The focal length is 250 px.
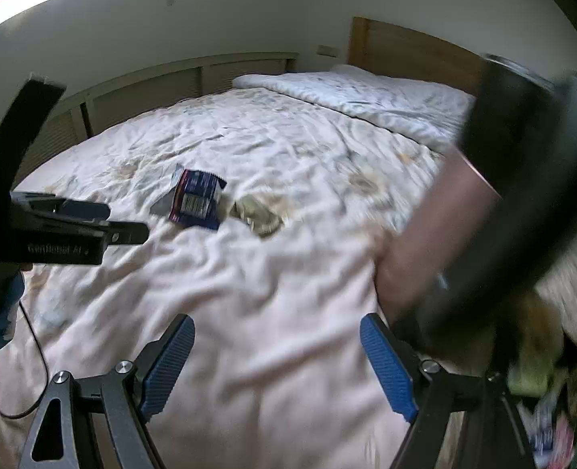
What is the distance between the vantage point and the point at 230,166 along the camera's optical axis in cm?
35.3

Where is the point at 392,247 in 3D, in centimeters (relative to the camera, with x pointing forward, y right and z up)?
(23.8, 10.6, -1.2)

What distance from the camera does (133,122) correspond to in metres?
0.502

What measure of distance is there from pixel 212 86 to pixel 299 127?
3.447ft

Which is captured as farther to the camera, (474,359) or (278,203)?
(278,203)

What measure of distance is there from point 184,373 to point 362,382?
136 mm

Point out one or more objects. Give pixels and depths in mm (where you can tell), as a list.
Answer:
- beige-green packet (260,217): 263 mm
- wooden headboard (405,52)
- blue packet (196,201): 260 mm

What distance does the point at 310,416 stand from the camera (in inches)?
5.48

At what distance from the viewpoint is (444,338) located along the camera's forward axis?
0.165 meters

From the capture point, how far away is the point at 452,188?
0.136 meters

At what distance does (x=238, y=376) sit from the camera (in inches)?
6.12

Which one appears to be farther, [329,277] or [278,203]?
[278,203]

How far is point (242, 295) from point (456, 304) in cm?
17.2

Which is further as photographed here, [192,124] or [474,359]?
[192,124]

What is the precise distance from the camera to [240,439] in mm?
123

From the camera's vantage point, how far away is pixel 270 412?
0.459ft

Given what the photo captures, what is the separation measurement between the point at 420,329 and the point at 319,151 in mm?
346

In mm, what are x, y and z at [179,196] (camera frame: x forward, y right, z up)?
(254, -120, 43)
